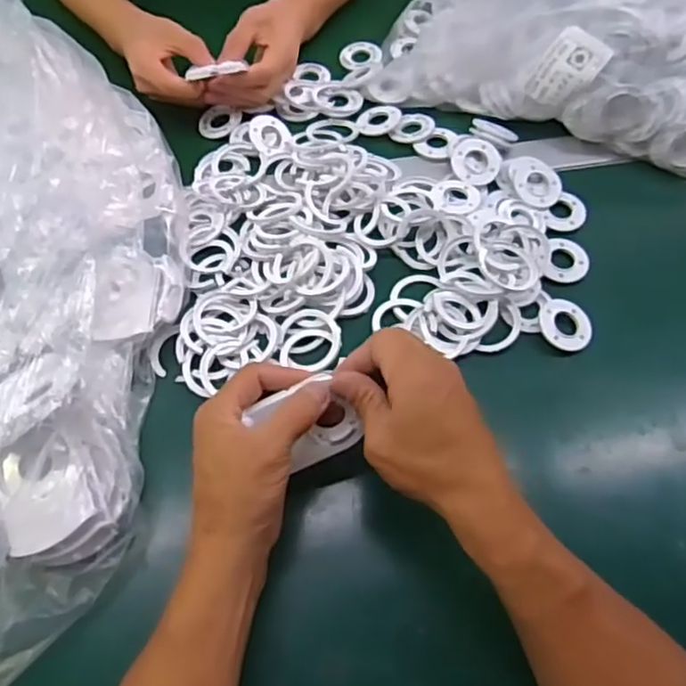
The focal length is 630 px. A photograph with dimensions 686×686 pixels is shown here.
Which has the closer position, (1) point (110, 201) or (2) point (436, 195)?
(1) point (110, 201)

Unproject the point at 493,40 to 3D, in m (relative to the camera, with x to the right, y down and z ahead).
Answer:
(0.145, -0.292, 0.603)

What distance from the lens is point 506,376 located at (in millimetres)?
492

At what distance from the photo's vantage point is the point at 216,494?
36.8 cm

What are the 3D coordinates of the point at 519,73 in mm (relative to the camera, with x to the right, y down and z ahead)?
(167, -255, 591)

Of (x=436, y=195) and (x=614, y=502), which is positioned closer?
(x=614, y=502)

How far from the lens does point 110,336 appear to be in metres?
0.455

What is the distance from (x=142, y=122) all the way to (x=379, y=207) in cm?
23.2

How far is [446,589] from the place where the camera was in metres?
0.424

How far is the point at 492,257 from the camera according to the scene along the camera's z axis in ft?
1.714

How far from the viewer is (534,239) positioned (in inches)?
20.60

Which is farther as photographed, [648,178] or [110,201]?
[648,178]

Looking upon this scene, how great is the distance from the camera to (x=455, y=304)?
0.505m

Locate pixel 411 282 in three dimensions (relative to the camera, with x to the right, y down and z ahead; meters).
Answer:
(0.057, -0.050, 0.521)

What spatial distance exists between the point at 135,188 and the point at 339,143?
0.671ft

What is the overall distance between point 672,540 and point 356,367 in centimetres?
24.8

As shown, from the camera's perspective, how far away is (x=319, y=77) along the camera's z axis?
2.155 ft

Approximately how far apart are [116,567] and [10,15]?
45.5cm

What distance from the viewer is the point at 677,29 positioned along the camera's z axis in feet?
1.837

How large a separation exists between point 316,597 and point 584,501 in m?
0.203

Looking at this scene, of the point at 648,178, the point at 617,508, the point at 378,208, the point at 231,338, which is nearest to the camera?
the point at 617,508

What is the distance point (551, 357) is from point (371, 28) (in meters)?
0.493

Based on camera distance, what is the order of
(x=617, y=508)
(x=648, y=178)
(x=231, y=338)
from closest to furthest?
(x=617, y=508) < (x=231, y=338) < (x=648, y=178)
